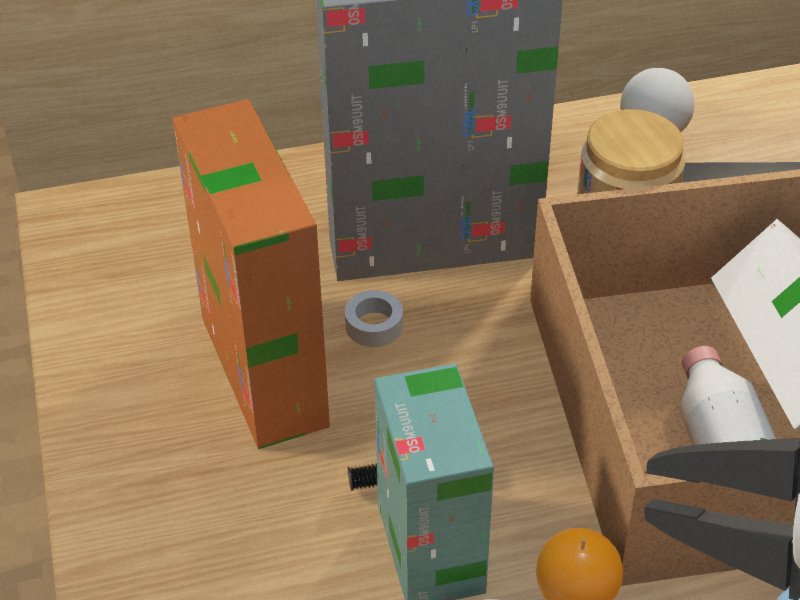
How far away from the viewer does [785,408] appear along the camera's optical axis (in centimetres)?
109.6

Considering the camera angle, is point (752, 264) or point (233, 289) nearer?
point (233, 289)

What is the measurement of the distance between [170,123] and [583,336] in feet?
2.18

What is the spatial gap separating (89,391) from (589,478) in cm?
42.0

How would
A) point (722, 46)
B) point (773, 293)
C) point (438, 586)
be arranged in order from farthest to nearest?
point (722, 46)
point (773, 293)
point (438, 586)

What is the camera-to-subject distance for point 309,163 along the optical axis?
142.9cm

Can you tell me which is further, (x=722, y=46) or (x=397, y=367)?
(x=722, y=46)

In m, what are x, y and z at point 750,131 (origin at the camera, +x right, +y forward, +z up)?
(0.348, 1.458, 0.167)

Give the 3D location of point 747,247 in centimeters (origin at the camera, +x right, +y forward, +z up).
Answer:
(29.0, 122.6, 4.4)

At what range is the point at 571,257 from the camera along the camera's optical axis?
4.112ft

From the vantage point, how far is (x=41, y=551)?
2.11m

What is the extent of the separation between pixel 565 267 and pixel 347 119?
212 millimetres

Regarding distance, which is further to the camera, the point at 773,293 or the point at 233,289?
the point at 773,293

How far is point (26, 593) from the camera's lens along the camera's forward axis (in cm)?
206.1

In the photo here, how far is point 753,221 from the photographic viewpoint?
1257 millimetres

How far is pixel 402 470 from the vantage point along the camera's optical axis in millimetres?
976

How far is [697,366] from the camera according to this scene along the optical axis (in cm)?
118.2

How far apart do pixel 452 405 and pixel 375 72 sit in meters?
0.29

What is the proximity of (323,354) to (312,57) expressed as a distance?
1.784ft

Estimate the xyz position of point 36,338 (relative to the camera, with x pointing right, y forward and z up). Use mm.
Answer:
(-314, 1269, -33)

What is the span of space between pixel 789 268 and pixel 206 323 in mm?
488

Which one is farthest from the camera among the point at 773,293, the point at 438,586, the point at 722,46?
the point at 722,46

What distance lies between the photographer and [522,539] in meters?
1.12
